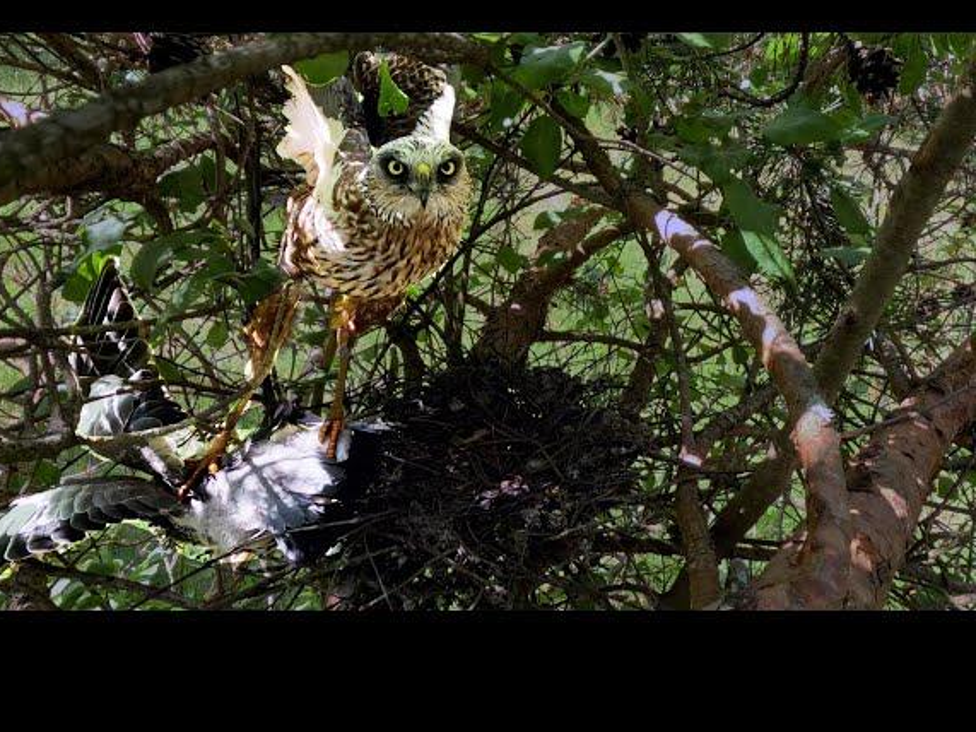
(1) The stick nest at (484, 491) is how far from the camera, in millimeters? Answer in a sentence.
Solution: In camera coordinates, the stick nest at (484, 491) has a depth of 1119 mm.
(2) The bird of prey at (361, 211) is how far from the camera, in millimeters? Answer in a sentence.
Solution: In camera coordinates, the bird of prey at (361, 211) has a depth of 1058 mm.
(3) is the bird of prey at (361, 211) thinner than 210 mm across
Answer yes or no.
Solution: Yes
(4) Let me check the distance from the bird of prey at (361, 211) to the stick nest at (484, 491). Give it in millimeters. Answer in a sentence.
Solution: Going straight from the bird of prey at (361, 211) to the stick nest at (484, 491) covers 240 mm.
